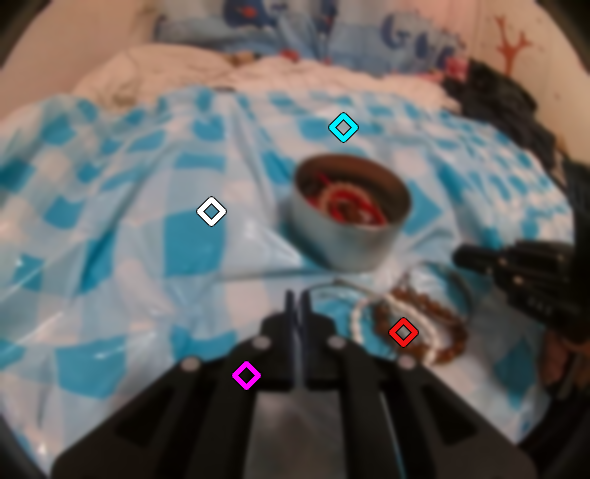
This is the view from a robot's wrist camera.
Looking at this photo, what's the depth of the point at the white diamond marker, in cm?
17.4 centimetres
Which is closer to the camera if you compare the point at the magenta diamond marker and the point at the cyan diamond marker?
The point at the magenta diamond marker
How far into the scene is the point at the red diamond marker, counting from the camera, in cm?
13.5 centimetres
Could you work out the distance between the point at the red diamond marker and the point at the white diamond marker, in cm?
17.1 centimetres
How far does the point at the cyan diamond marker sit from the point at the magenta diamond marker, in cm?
39.9 centimetres
